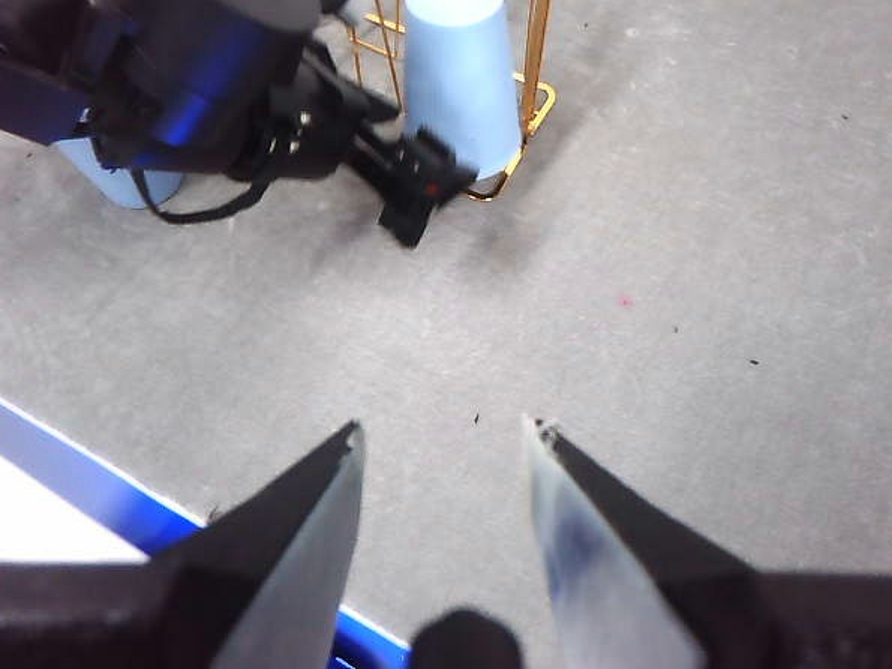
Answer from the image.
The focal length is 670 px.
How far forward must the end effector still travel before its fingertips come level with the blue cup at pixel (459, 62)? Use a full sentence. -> In the gripper's forward direction, the gap from the tips to the blue cup at pixel (459, 62) measures 29.4 cm.
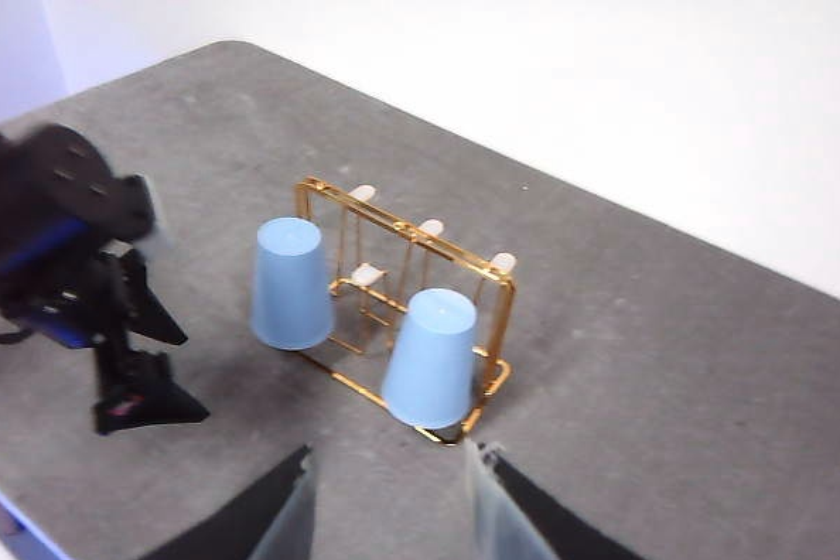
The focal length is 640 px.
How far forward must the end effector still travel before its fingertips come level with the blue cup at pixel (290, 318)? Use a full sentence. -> In the gripper's forward direction, the gap from the tips to the blue cup at pixel (290, 318) measures 41.7 cm.
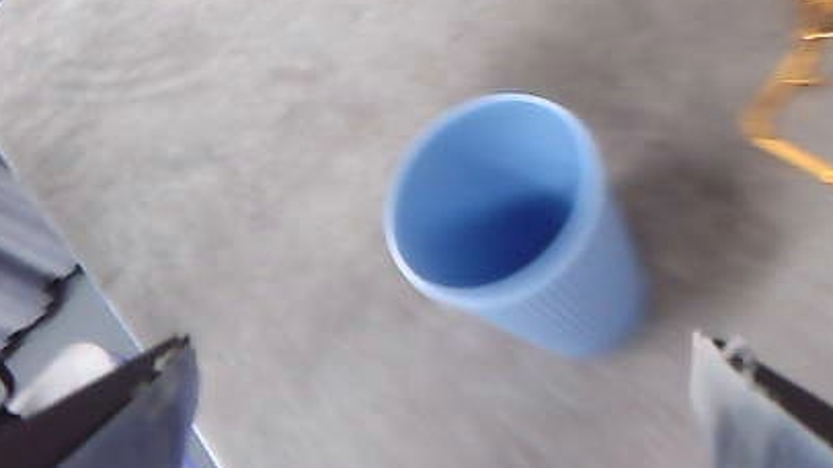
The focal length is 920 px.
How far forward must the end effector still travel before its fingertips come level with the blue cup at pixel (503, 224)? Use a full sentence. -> In the gripper's forward direction, the gap from the tips to the blue cup at pixel (503, 224) measures 24.8 cm.
